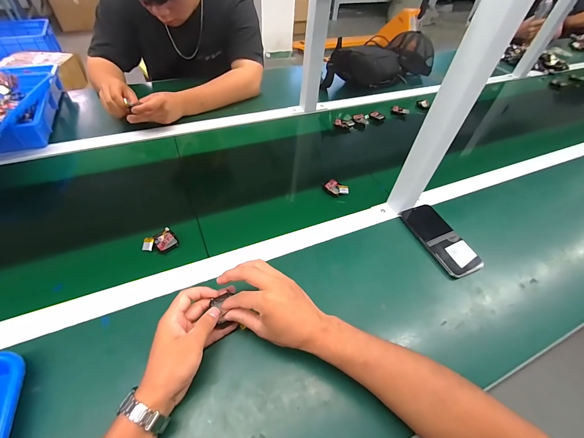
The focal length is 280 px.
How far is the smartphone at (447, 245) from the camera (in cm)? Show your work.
Opposite edges: (411, 208), (470, 273)
Real span across the view ≈ 17.1 cm
Apparent span = √((470 - 411)² + (273 - 208)²) = 88 px
Depth = focal length × real span / apparent span = 280 × 17.1 / 88 = 54.4 cm
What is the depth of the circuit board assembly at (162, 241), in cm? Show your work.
Opposite edges: (141, 250), (174, 233)
Real span across the view ≈ 6.5 cm
Apparent span = √((174 - 141)² + (250 - 233)²) = 37 px
Depth = focal length × real span / apparent span = 280 × 6.5 / 37 = 49.2 cm
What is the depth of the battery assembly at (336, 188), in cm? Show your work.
Opposite edges: (325, 183), (347, 194)
Real span across the view ≈ 5.6 cm
Apparent span = √((347 - 325)² + (194 - 183)²) = 25 px
Depth = focal length × real span / apparent span = 280 × 5.6 / 25 = 62.7 cm
